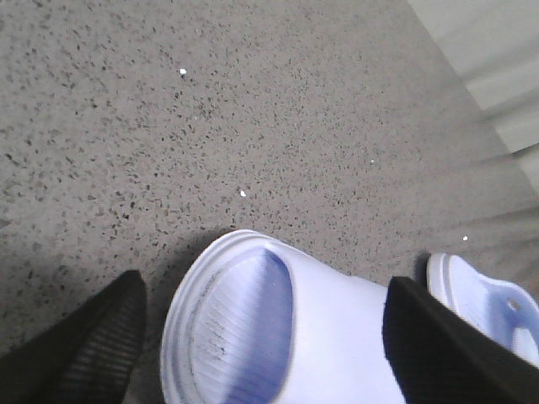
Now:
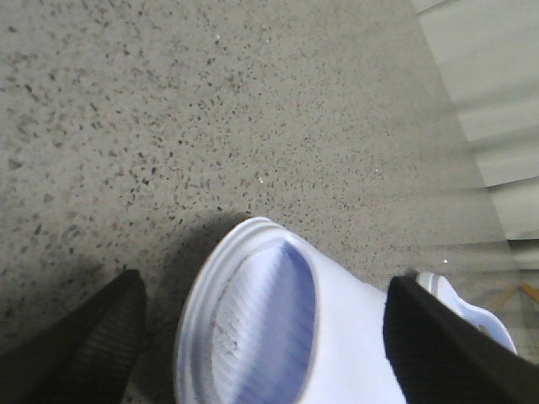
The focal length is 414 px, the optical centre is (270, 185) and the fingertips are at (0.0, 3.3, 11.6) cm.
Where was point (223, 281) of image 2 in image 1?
[195, 296]
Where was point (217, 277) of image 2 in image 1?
[190, 293]
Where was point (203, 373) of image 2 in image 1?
[183, 379]
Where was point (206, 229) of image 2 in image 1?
[191, 248]
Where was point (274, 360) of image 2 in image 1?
[268, 360]
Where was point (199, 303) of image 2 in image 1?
[175, 318]
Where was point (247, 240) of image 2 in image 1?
[220, 254]
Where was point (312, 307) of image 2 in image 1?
[293, 307]
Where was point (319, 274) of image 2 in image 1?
[296, 276]
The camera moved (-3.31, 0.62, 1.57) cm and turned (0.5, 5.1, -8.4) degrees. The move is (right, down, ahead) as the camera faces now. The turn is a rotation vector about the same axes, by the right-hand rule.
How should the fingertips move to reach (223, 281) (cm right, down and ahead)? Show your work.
Match in image 1: (195, 296)
Lens distortion: small
With the camera's turn undone = (195, 296) rotated by (-0.5, -5.1, 8.4) degrees = (140, 287)
Parallax in x = 140 - 223 = -83 px
Pixels from centre = 140 - 270 = -130 px
Depth = (focal length * move right - pixels from centre * move ahead) / parallax = (414 * (-3.31) - (-130) * 1.57) / (-83) = (-1370.34 - (-204.1)) / (-83) = -1166.24 / (-83) = 14.1 cm
Right of the camera = (x - centre x) * depth / focal length = (223 - 270) * 14.1 / 414 = -1.6 cm
Down from the camera = (y - centre y) * depth / focal length = (281 - 185) * 14.1 / 414 = 3.3 cm
From the fingertips = (right, down, depth) - fingertips = (-1.6, 3.3, 14.1) - (0.0, 3.3, 11.6) = (-1.6, 0.0, 2.5) cm
Is that point where the fingertips would close? no
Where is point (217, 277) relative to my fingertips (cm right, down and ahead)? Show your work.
Match in image 1: (190, 293)
Lens distortion: small
With the camera's turn undone = (190, 293) rotated by (-0.5, -5.1, 8.4) degrees = (135, 283)
Parallax in x = 135 - 217 = -82 px
Pixels from centre = 135 - 270 = -135 px
Depth = (focal length * move right - pixels from centre * move ahead) / parallax = (414 * (-3.31) - (-135) * 1.57) / (-82) = (-1370.34 - (-211.95)) / (-82) = -1158.39 / (-82) = 14.1 cm
Right of the camera = (x - centre x) * depth / focal length = (217 - 270) * 14.1 / 414 = -1.8 cm
Down from the camera = (y - centre y) * depth / focal length = (277 - 185) * 14.1 / 414 = 3.1 cm
From the fingertips = (right, down, depth) - fingertips = (-1.8, 3.1, 14.1) - (0.0, 3.3, 11.6) = (-1.8, -0.2, 2.5) cm
Is that point where the fingertips would close? no
